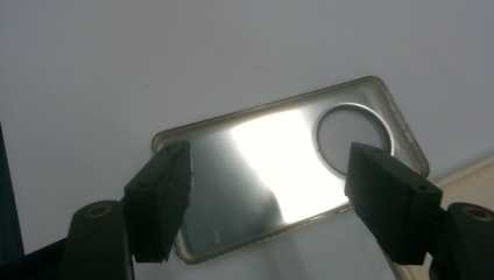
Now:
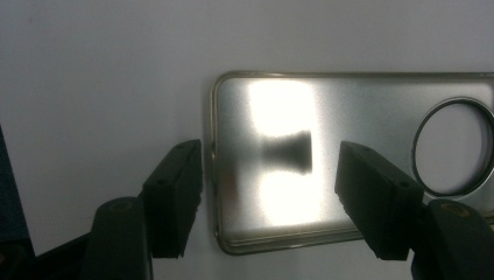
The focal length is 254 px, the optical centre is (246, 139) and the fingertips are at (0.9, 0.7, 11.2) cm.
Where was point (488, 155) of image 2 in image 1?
[386, 138]
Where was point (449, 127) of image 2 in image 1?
[341, 128]
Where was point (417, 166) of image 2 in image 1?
[330, 161]
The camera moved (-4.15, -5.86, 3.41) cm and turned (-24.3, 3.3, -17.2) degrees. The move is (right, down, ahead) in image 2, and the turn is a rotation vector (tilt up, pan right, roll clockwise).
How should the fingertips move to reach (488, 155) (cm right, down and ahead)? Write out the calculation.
Match in image 1: (386, 138)
Lens distortion: small
With the camera's turn undone = (386, 138) rotated by (24.3, -3.3, 17.2) degrees = (385, 70)
Parallax in x = 385 - 488 = -103 px
Pixels from centre = 385 - 246 = 139 px
Depth = (focal length · move right - pixels from centre · move ahead) / parallax = (254 · (-4.15) - 139 · 3.41) / (-103) = (-1054.1 - 473.99) / (-103) = -1528.09 / (-103) = 14.8 cm
Right of the camera = (x - centre x) · depth / focal length = (488 - 246) · 14.8 / 254 = 14.1 cm
Down from the camera = (y - centre y) · depth / focal length = (155 - 139) · 14.8 / 254 = 0.9 cm
Offset = (right, down, depth) - fingertips = (14.1, 0.9, 14.8) - (0.9, 0.7, 11.2) = (13.2, 0.2, 3.6) cm
Is that point where the fingertips would close? no
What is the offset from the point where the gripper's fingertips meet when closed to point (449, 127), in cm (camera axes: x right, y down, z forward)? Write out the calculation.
Match in image 1: (341, 128)
Lens distortion: small
With the camera's turn undone = (341, 128) rotated by (24.3, -3.3, 17.2) degrees = (348, 45)
Parallax in x = 348 - 449 = -101 px
Pixels from centre = 348 - 246 = 102 px
Depth = (focal length · move right - pixels from centre · move ahead) / parallax = (254 · (-4.15) - 102 · 3.41) / (-101) = (-1054.1 - 347.82) / (-101) = -1401.92 / (-101) = 13.9 cm
Right of the camera = (x - centre x) · depth / focal length = (449 - 246) · 13.9 / 254 = 11.1 cm
Down from the camera = (y - centre y) · depth / focal length = (127 - 139) · 13.9 / 254 = -0.7 cm
Offset = (right, down, depth) - fingertips = (11.1, -0.7, 13.9) - (0.9, 0.7, 11.2) = (10.2, -1.4, 2.7) cm
Is that point where the fingertips would close? no
